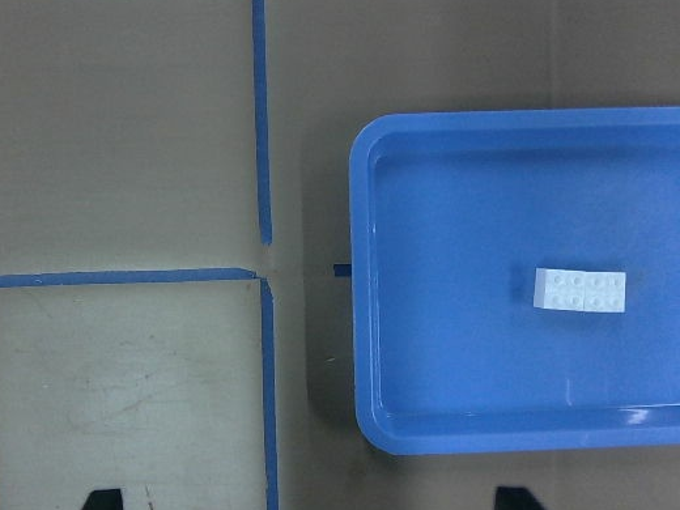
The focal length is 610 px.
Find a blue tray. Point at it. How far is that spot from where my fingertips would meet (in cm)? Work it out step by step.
Where the fingertips would meet: pixel (312, 494), depth: about 16.0 cm
Blue tray: pixel (468, 202), depth: about 49.9 cm
Ahead = object depth - fingertip depth = 49.9 - 16.0 = 33.9 cm
Right of the fingertips: about 15.5 cm
Down from the fingertips: about -11.9 cm
Total distance = sqrt(ahead^2 + right^2 + down^2) = sqrt(33.9^2 + 15.5^2 + (-11.9)^2) = 39.1 cm
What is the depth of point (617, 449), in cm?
51.0
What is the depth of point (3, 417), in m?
0.51
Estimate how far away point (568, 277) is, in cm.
48.3
